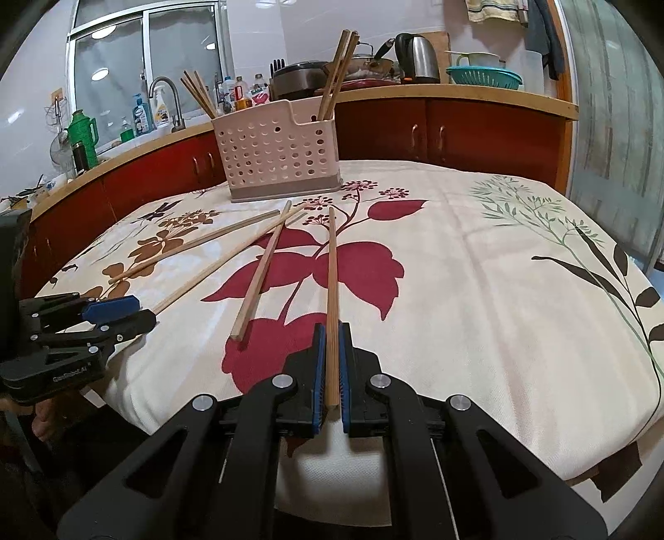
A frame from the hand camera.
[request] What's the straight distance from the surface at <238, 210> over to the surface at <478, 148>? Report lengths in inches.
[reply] 23.5
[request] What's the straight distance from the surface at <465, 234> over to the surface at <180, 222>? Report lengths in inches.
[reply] 16.1
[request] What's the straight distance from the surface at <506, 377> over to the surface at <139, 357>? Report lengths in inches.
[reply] 9.3
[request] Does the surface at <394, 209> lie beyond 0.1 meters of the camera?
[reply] yes
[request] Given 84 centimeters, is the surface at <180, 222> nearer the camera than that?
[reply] yes
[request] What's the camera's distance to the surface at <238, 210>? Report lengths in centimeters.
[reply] 36.1
